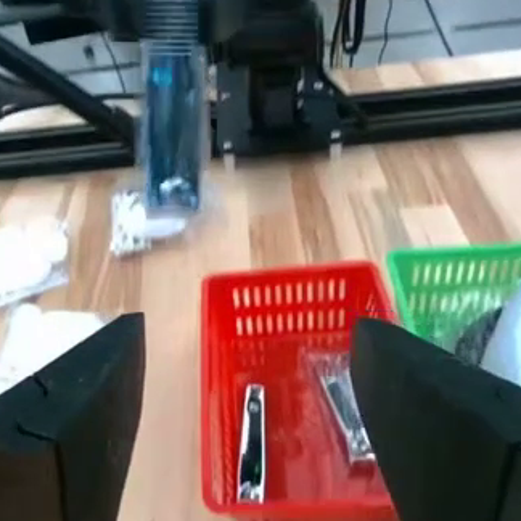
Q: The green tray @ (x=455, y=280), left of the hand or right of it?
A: right
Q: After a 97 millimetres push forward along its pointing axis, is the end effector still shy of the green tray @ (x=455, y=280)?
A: Yes.
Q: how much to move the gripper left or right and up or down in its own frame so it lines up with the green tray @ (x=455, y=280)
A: Right: 161 millimetres; down: 89 millimetres.
